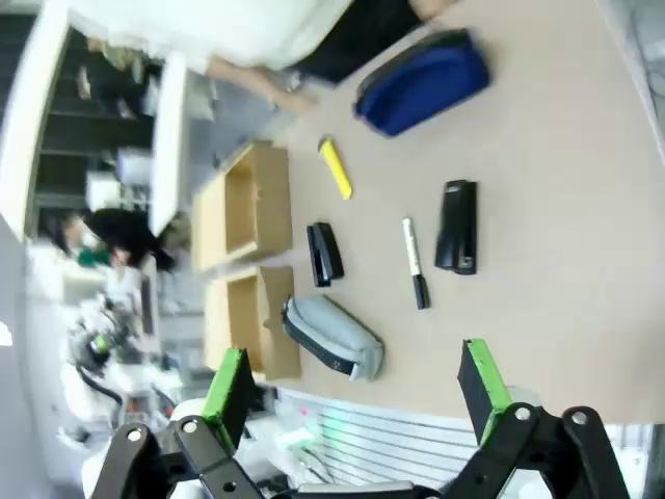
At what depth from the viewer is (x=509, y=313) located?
0.422 m

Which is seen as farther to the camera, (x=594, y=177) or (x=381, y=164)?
(x=381, y=164)

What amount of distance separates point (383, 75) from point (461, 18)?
17.1cm

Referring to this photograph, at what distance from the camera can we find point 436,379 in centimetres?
50.8

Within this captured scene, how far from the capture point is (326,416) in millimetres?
953

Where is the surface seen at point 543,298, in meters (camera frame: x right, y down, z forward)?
(0.242, 0.047, 0.387)

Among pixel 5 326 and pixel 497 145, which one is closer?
pixel 497 145

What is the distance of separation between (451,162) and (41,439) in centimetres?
622.5

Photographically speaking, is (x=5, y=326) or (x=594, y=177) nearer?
(x=594, y=177)

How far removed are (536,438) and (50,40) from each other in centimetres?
724.5

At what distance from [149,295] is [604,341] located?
2.527 metres

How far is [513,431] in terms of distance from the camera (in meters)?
0.083

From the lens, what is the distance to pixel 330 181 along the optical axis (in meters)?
0.719

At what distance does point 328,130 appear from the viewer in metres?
0.733

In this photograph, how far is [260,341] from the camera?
0.936 metres

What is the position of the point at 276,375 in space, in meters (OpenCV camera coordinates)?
(-0.114, 0.245, 0.756)

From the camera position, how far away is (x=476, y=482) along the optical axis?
0.072 m

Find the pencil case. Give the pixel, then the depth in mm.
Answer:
(333, 335), 606 mm
